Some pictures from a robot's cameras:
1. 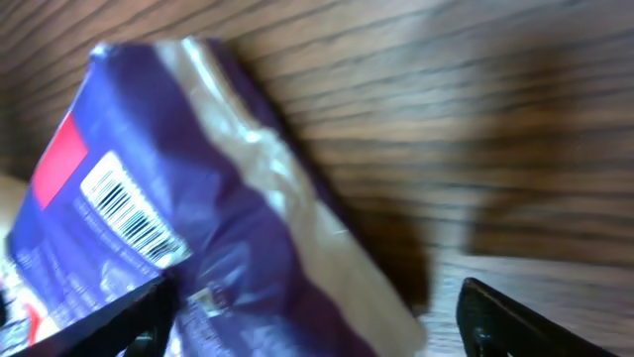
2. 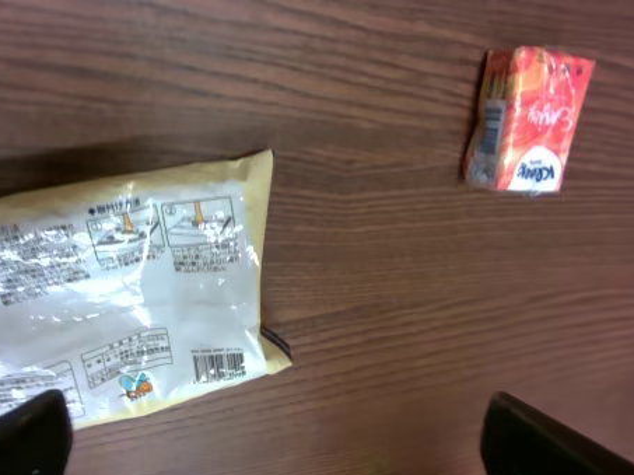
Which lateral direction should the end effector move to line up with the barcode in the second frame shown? Left
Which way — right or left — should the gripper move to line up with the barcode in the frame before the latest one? Left
